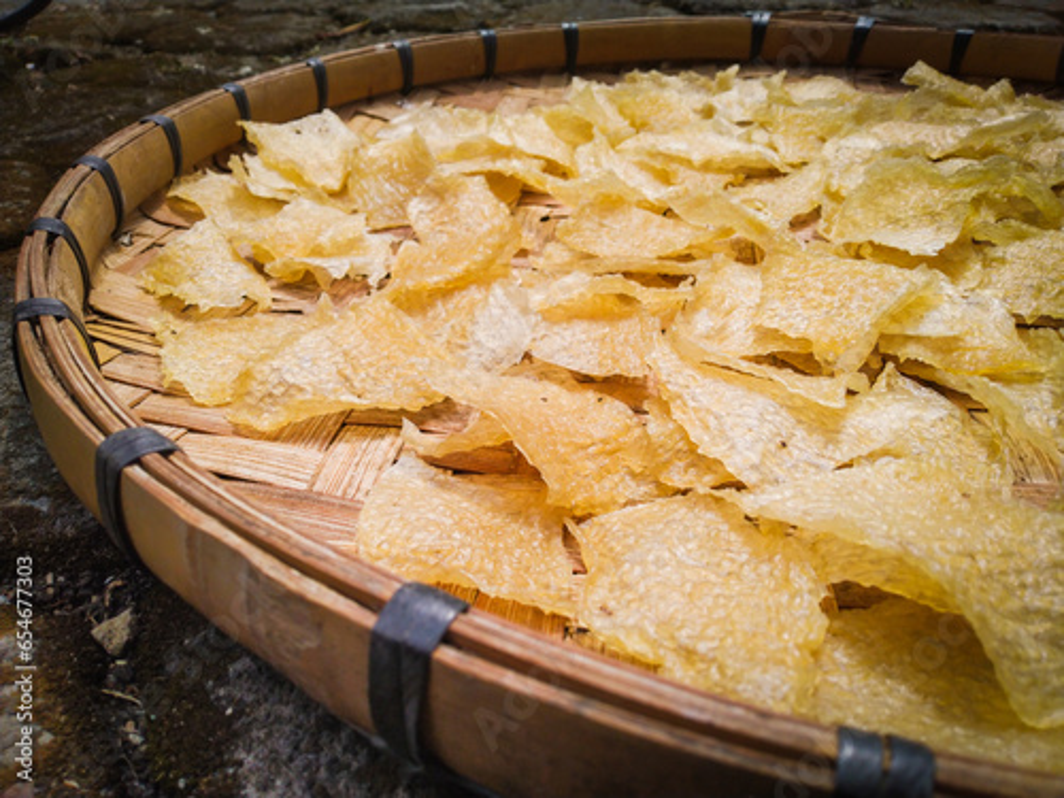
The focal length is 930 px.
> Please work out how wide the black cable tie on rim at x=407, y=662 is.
1.4 centimetres.
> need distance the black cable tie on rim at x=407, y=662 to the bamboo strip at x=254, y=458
13.5 centimetres.
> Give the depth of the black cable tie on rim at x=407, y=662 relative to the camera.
22.6 centimetres.
